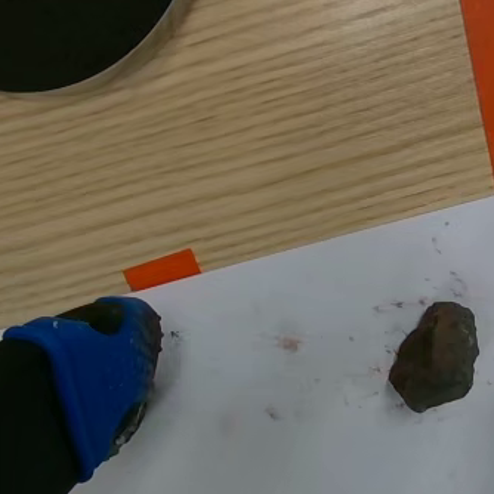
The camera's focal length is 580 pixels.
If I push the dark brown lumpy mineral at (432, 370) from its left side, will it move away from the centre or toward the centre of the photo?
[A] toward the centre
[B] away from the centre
B

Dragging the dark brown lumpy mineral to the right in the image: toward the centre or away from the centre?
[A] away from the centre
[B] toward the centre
A

